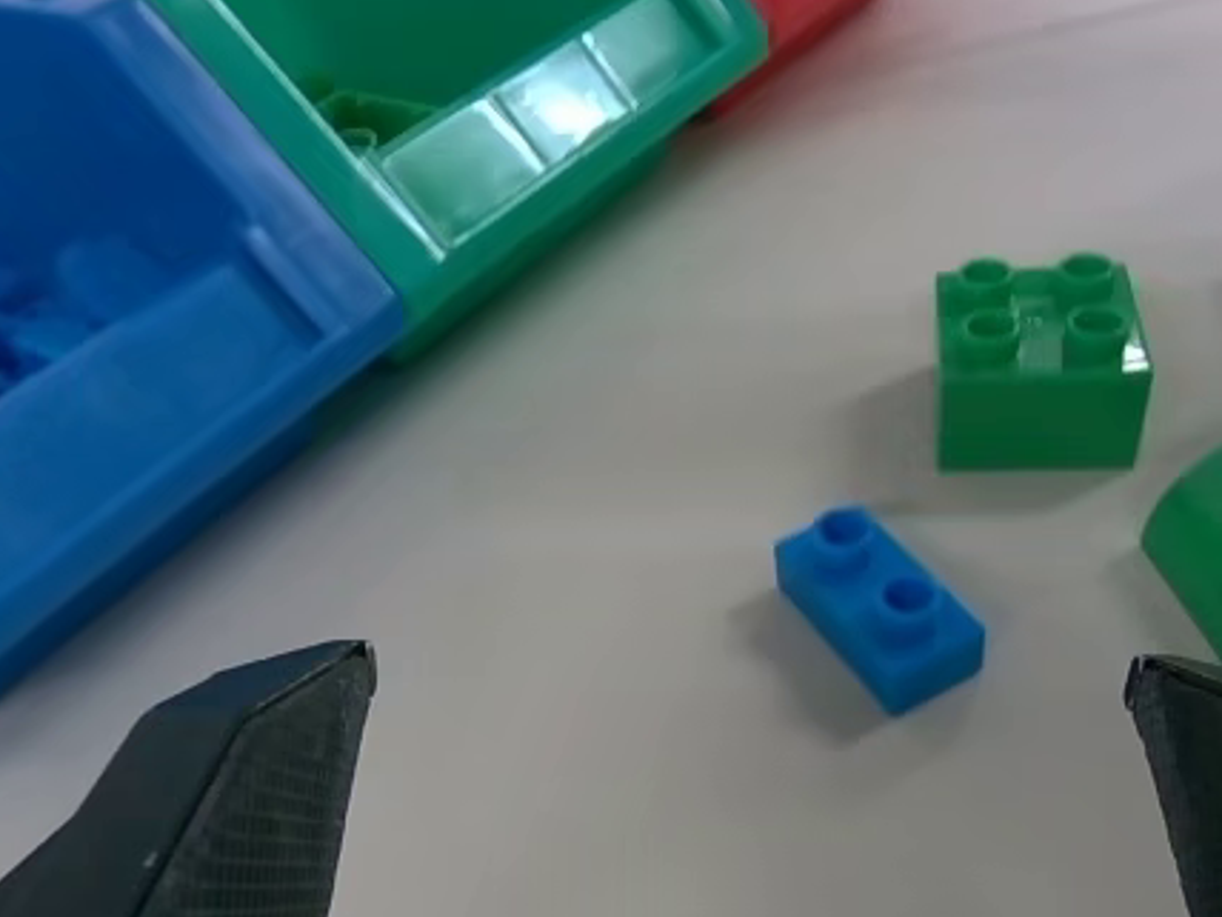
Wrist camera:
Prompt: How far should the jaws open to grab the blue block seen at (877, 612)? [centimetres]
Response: The blue block seen at (877, 612) is roughly 1.7 cm across.

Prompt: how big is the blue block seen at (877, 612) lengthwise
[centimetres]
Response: The physical length of the blue block seen at (877, 612) comes to roughly 3.0 cm.

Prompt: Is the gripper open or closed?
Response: It's open

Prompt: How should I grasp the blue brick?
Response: Grip its long sides gently

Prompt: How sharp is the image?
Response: The image is rather soft, with the bins in the background looking blurry.

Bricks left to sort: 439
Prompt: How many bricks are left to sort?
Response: There are 439 bricks left to sort.

